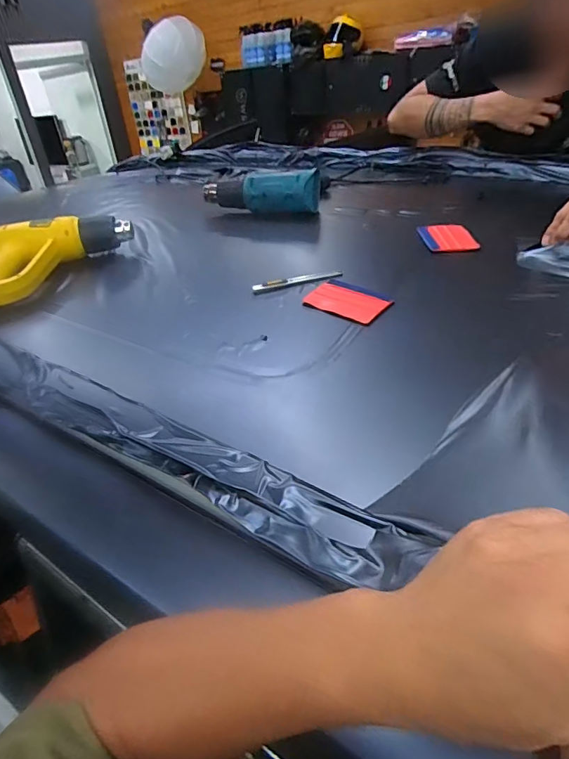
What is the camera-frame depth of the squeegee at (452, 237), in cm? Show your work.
Opposite edges: (417, 230), (480, 247)
Actual size across the line of sight ≈ 10.4 cm
Size in the image = √((480 − 417)² + (247 − 230)²) = 65 px
Focal length ≈ 460 px
Depth = focal length × actual size ÷ size in the image = 460 × 10.4 ÷ 65 = 73.6 cm
